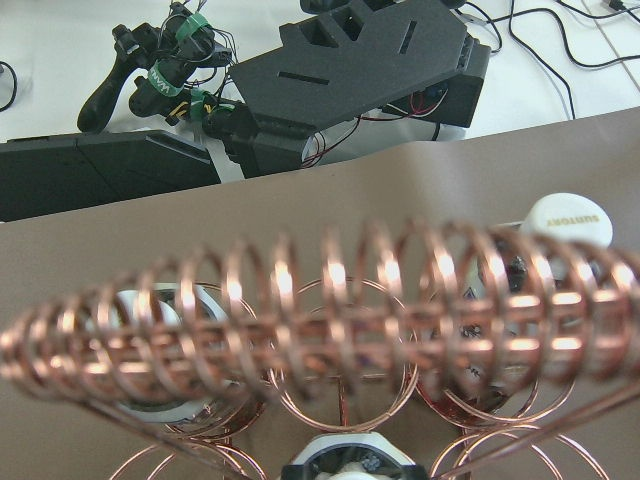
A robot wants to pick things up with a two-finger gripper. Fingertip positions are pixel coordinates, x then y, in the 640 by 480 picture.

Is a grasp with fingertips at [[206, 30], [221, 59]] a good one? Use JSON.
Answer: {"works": false, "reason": "misses"}

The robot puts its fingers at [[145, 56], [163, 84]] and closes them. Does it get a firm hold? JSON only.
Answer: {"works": false, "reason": "misses"}

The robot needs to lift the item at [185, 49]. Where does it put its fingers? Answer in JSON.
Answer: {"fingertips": [[180, 37], [203, 70]]}

